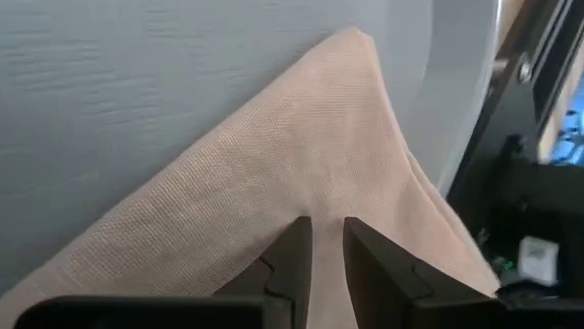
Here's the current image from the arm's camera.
[INFO] depth to the beige cloth napkin at (253, 190): 9 centimeters
[INFO] shallower of point (450, 83) and point (261, 200): Point (261, 200)
[INFO] point (302, 106) distance from viewpoint: 9 centimeters
[INFO] which farther point (296, 170) vs point (189, 79): Point (296, 170)
[INFO] point (335, 241) rearward offset from point (298, 286): 4 centimeters
[INFO] straight-line distance the beige cloth napkin at (253, 190) to point (302, 106): 3 centimeters
